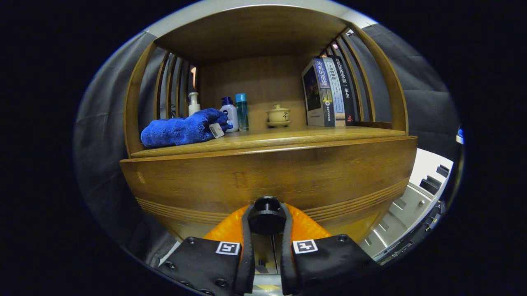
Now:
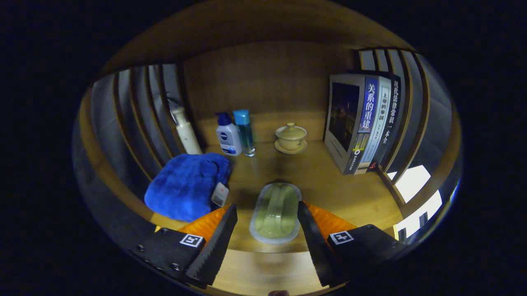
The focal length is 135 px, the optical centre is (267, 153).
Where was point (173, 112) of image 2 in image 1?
[189, 93]
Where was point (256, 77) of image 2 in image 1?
[251, 79]
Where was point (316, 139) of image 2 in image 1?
[301, 123]
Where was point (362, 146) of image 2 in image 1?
[329, 98]
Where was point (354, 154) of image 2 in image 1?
[325, 105]
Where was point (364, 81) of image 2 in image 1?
[314, 60]
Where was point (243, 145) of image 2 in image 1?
[240, 122]
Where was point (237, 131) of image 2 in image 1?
[236, 109]
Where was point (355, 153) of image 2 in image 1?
[326, 104]
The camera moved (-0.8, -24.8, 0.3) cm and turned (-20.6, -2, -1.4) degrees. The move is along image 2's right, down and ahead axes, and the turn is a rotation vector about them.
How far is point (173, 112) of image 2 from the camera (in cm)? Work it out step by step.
Match in image 1: (189, 93)
Lens distortion: too large to triangulate
Depth by eye ~ 27.6 cm
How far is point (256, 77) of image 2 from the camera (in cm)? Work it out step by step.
Match in image 1: (251, 79)
Lens distortion: too large to triangulate
Depth by eye ~ 31.4 cm
